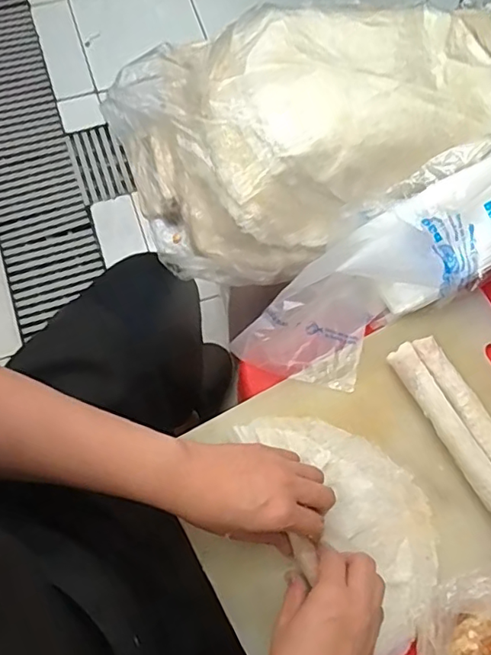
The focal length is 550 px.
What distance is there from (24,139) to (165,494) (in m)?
1.220

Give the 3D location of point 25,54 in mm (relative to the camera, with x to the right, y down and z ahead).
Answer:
(-555, -684, 1470)

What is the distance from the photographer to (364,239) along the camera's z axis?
1.762 ft

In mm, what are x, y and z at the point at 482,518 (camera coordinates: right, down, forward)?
(229, 185, 509)

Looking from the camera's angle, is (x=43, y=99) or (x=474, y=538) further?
(x=43, y=99)

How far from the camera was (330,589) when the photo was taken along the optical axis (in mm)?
402

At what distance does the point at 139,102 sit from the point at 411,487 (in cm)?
49.4

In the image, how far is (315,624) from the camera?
0.386 m

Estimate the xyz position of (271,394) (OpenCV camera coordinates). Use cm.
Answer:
(2.7, 6.9, 55.1)

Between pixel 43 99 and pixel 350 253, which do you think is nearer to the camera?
pixel 350 253

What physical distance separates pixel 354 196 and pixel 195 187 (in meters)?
0.169

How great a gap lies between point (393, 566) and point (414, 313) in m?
0.256

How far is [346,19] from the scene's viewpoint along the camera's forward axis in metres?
0.612

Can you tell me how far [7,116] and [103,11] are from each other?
39.8 cm

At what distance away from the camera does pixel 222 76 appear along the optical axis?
0.590 meters

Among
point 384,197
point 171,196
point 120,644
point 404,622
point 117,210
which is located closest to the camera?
point 120,644

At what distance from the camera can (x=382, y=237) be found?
53.3 centimetres

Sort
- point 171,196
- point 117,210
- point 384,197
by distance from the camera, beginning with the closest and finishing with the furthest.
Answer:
point 384,197
point 171,196
point 117,210

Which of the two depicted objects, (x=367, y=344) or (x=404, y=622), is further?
(x=367, y=344)

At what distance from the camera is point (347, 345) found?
0.564 metres

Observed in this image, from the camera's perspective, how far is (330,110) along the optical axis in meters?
0.566

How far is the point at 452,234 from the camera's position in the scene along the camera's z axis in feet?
1.735

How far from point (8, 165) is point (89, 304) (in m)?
0.922
